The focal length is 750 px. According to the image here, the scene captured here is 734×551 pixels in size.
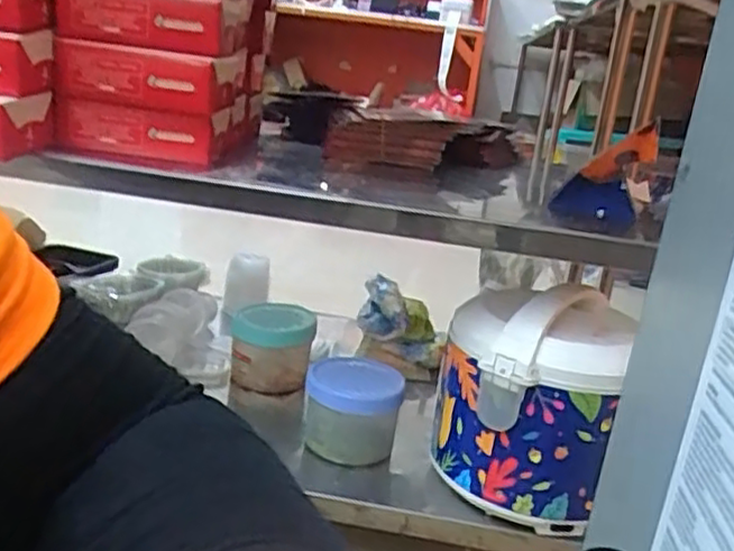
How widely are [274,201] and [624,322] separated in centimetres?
44.9

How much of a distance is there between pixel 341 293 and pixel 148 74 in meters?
1.147

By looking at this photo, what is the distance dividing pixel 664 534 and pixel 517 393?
40.0 centimetres

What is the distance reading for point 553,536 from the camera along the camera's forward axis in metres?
0.848

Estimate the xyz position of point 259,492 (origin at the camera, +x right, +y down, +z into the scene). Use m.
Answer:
(-0.033, 0.067, 0.232)

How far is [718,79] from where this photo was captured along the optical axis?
90.1cm

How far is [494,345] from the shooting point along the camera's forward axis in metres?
0.820

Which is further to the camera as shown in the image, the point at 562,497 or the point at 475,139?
the point at 475,139

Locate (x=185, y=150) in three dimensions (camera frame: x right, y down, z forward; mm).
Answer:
(-202, -139, 832)

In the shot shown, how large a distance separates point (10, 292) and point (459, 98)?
270.2cm

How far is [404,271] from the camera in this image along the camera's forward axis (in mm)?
1755

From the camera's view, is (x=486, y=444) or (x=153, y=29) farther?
(x=486, y=444)

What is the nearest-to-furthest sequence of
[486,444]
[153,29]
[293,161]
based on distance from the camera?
[153,29]
[486,444]
[293,161]

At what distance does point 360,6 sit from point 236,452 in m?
2.486

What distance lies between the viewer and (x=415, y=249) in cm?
167.9

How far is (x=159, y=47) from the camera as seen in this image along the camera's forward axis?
2.493 feet

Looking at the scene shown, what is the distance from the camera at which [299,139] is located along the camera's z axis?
104.7 cm

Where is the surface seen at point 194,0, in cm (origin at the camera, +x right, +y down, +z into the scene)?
(-17.2, -27.4, 74.3)

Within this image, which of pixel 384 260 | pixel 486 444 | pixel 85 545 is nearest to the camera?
pixel 85 545

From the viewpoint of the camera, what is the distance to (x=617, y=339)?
2.797ft

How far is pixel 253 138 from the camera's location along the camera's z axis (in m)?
1.041

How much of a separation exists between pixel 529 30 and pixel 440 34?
310 millimetres

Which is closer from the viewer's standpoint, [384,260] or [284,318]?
[284,318]
